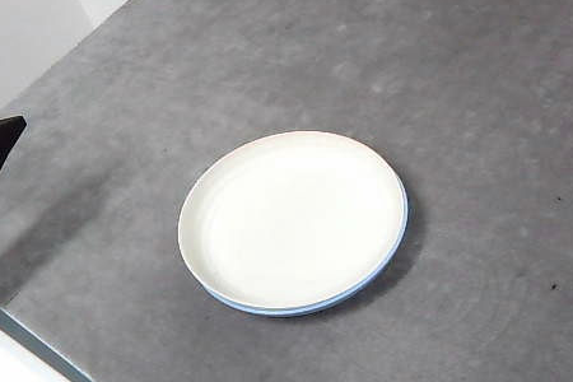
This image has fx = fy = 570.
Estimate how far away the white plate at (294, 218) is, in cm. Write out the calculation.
Physical span ≈ 19.7 cm
Edge pixels: (192, 273), (394, 172)
Span in the image = √((394 - 192)² + (273 - 172)²) = 226 px
Depth = focal length · physical span / span in the image = 570 · 19.7 / 226 = 49.7 cm
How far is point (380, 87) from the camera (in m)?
0.62
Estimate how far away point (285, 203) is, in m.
0.55
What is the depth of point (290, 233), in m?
0.52
